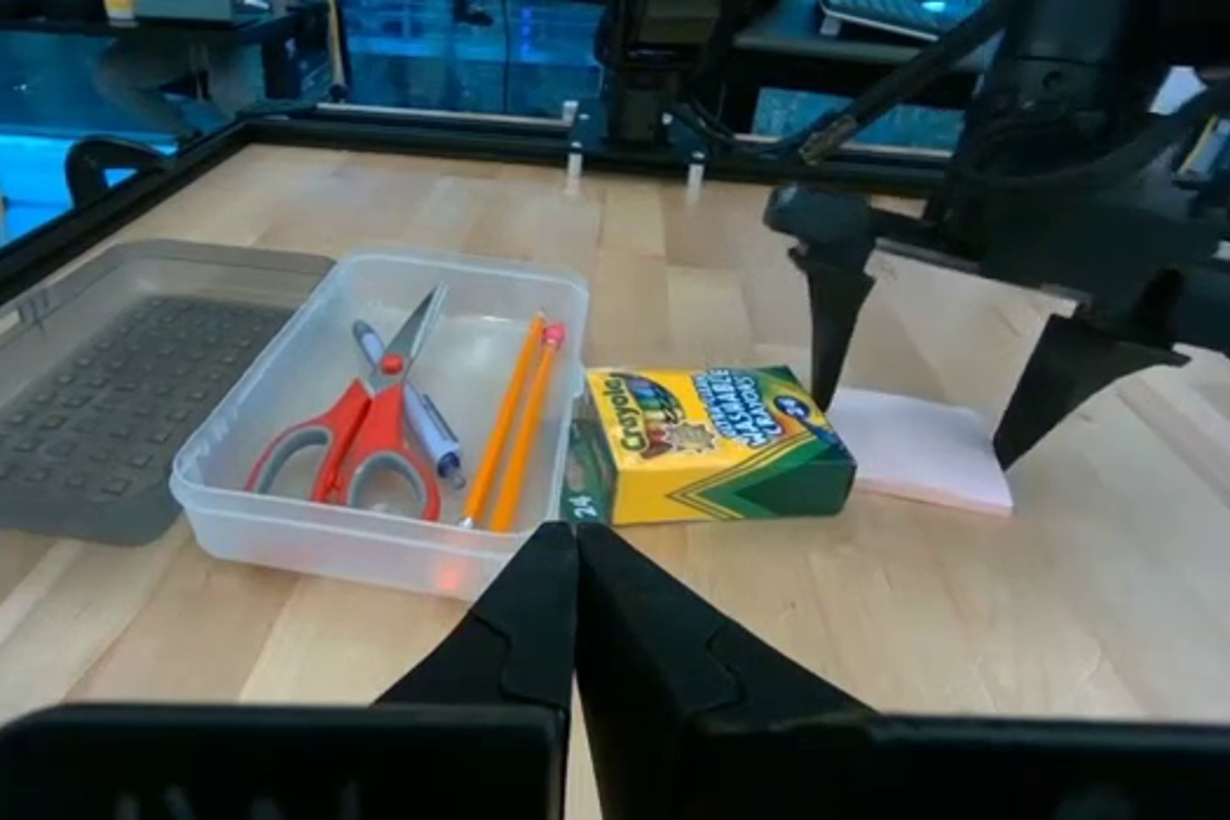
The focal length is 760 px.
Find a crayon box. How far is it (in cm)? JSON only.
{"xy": [701, 446], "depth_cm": 30.1}
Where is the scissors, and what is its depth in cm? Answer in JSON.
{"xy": [359, 429], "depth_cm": 32.2}
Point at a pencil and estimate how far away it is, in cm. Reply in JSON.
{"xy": [514, 472], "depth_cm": 30.8}
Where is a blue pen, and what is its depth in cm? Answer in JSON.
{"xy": [436, 436], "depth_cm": 31.5}
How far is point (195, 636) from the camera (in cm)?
24.8
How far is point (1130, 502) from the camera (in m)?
0.325
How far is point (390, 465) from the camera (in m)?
0.304
